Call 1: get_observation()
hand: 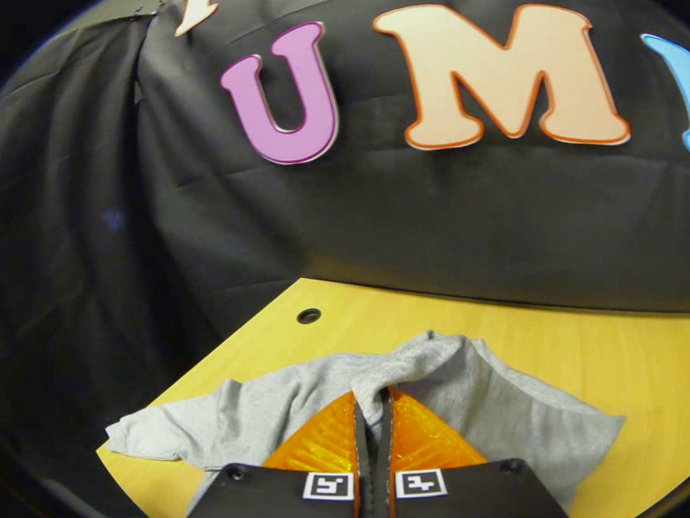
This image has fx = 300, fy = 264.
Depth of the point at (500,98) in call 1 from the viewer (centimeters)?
Maybe 33.5 cm.
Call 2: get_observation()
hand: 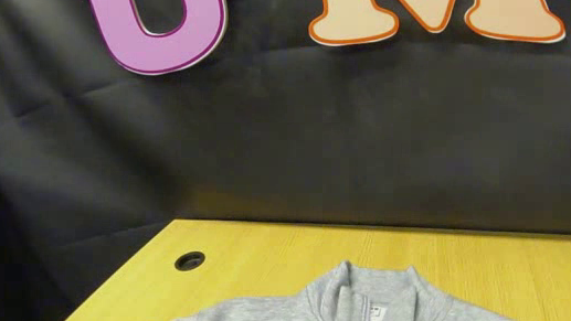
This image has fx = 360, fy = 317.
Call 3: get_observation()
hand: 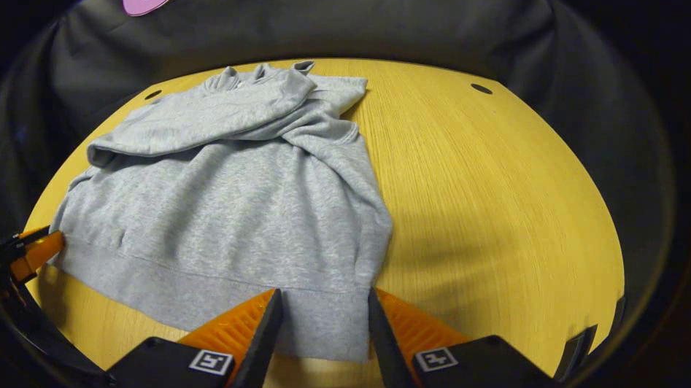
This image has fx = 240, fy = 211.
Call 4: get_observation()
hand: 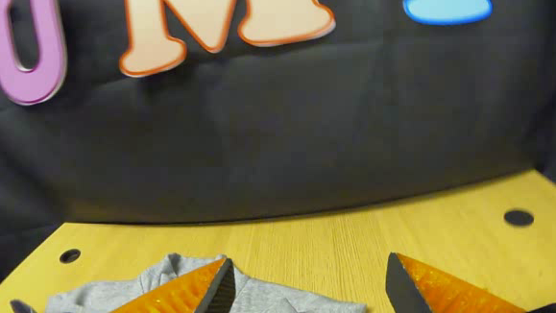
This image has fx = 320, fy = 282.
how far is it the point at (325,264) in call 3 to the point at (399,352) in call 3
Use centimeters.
~9.1 cm
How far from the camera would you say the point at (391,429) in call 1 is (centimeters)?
9.6 cm from the camera.
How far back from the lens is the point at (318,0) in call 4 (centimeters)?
Approximately 42.8 cm.
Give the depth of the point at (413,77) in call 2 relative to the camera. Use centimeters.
Somewhere near 47.4 cm.
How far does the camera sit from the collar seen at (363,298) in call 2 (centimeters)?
Estimated at 41.1 cm.
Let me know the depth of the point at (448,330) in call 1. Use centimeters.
About 49.1 cm from the camera.
